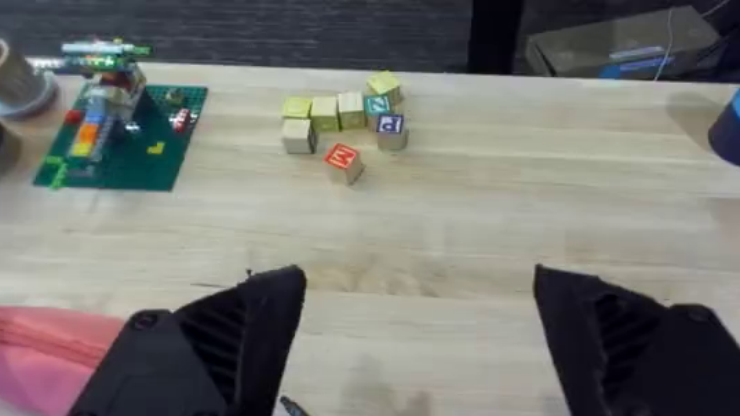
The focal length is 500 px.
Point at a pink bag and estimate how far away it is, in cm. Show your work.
Pixel: (26, 361)
Edges: (39, 415), (46, 308)
Span in the image = √((46 − 39)² + (415 − 308)²) = 107 px
Real span ≈ 9.3 cm
Depth = focal length × real span ÷ span in the image = 500 × 9.3 ÷ 107 = 43.5 cm
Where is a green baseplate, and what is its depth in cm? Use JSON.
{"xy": [115, 145], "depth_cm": 59.6}
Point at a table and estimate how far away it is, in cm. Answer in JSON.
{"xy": [549, 179], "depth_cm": 57.2}
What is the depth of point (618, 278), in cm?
50.9
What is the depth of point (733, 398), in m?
0.108
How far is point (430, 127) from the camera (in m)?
0.612
